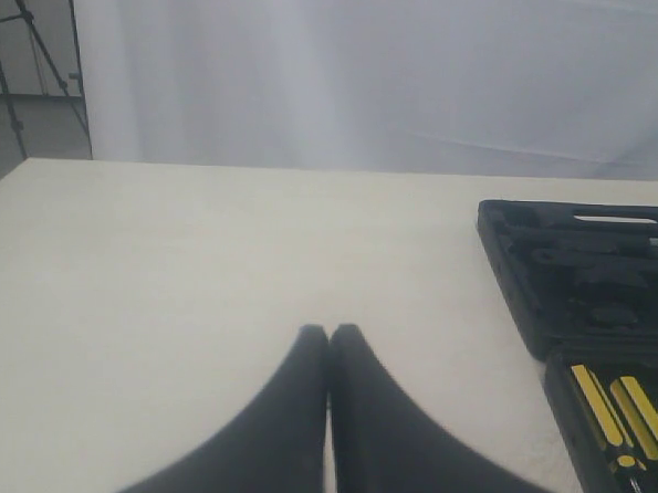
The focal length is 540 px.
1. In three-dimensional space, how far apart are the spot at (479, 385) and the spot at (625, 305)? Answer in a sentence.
The estimated distance from the spot at (625, 305) to the spot at (479, 385) is 147 millimetres.
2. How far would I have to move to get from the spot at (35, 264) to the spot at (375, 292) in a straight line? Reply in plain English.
Straight-line distance, the spot at (35, 264) to the spot at (375, 292): 298 millimetres.
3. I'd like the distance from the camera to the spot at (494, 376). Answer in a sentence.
The image puts the spot at (494, 376) at a depth of 390 millimetres.
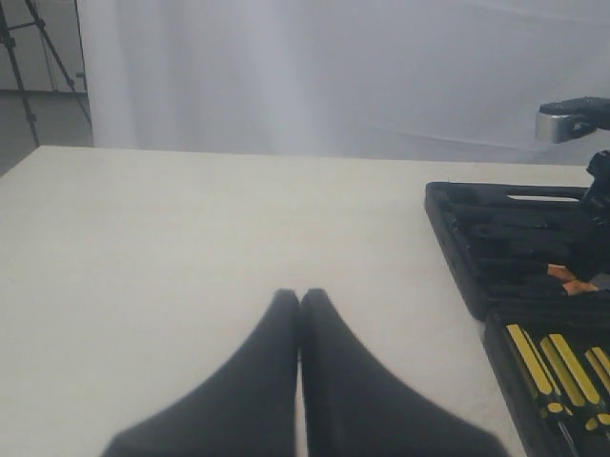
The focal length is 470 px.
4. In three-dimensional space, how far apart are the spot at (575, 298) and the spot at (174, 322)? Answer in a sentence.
The estimated distance from the spot at (174, 322) to the spot at (575, 298) is 321 millimetres.
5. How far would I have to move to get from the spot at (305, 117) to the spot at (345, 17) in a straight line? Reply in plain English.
Straight-line distance, the spot at (305, 117) to the spot at (345, 17): 199 millimetres.
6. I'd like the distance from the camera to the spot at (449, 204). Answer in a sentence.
The image puts the spot at (449, 204) at a depth of 520 millimetres.
